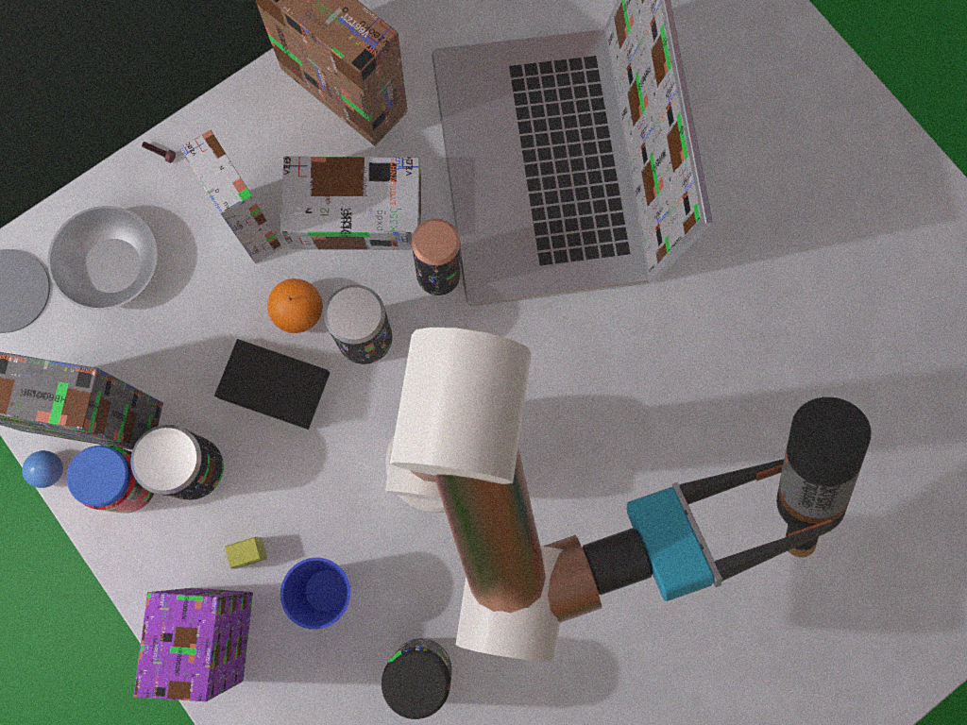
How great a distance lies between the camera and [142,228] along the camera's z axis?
118.8 cm

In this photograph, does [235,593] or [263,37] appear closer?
[235,593]

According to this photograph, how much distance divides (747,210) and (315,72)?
54.8cm

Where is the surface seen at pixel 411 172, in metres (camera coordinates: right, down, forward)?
(-0.084, -0.222, 1.166)

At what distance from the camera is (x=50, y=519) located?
6.285 feet

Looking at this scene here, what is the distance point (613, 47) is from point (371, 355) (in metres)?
0.49

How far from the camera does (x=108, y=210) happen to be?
1185 mm

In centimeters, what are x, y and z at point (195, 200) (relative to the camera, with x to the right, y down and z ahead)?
(-35.3, -19.9, 122.3)

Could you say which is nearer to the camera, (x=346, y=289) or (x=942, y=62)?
(x=346, y=289)

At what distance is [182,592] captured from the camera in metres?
1.01

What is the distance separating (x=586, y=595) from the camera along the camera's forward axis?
84.3 cm

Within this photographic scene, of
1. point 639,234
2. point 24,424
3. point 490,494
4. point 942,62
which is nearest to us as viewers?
point 490,494

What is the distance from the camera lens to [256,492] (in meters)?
1.16

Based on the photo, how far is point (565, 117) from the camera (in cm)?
124.0

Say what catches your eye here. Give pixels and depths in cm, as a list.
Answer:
- bottle [821,464]: 77.5 cm
- can [436,256]: 107.6 cm

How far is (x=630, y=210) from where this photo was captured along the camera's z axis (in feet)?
4.00

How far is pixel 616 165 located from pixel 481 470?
0.67 m

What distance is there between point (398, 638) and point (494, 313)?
394mm
